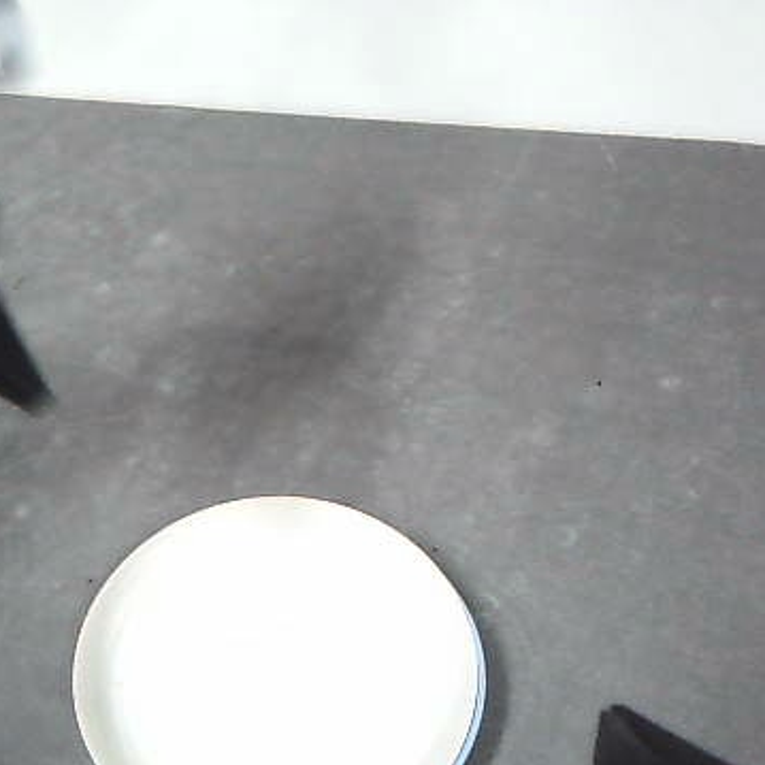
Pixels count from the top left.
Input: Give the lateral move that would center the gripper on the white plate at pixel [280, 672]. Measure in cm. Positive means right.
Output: 1.9
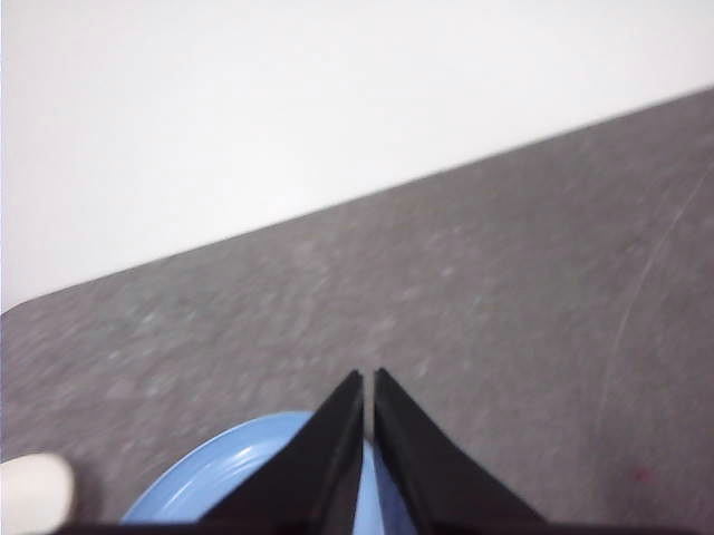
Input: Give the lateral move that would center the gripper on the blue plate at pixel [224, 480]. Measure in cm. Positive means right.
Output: -10.3
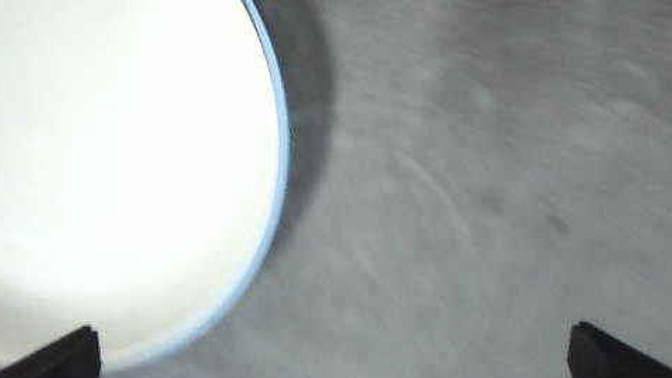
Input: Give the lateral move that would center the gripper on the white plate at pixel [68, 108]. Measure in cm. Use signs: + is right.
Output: -11.0
